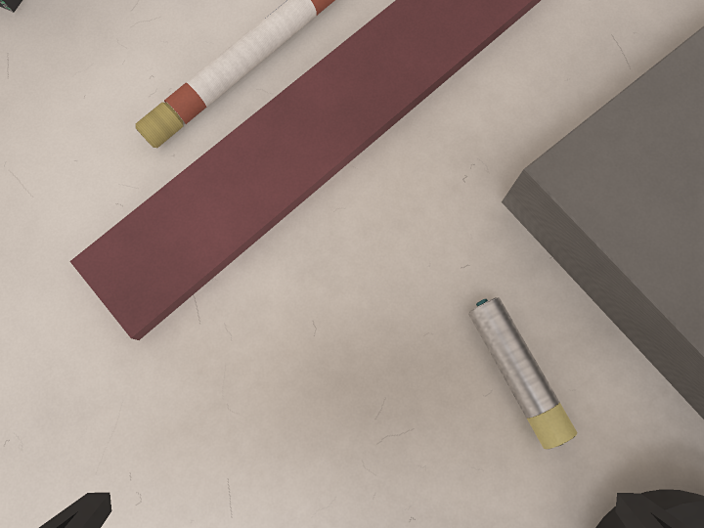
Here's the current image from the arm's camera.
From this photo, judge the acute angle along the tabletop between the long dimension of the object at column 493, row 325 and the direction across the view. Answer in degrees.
63
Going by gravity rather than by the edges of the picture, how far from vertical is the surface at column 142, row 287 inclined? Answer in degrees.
90
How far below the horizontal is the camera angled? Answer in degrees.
76
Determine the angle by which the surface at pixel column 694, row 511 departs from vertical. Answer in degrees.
90
